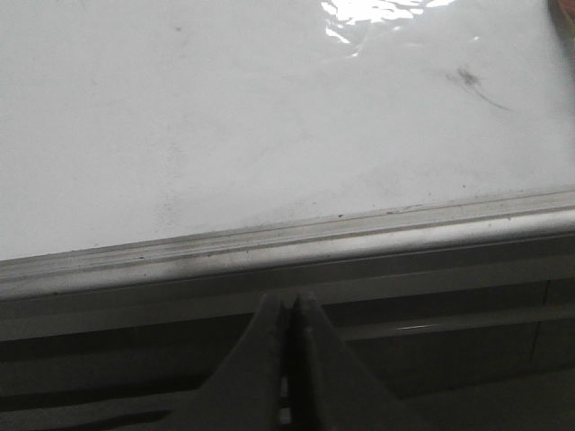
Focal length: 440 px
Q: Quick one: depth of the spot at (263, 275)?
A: Depth: 21.9 centimeters.
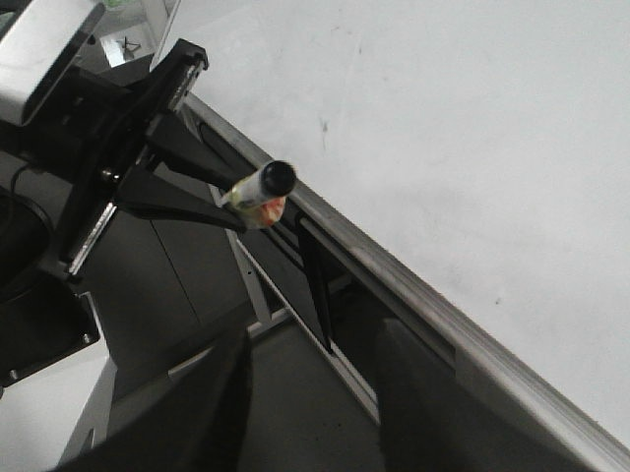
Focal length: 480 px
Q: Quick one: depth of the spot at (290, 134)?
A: Depth: 49.4 centimeters.
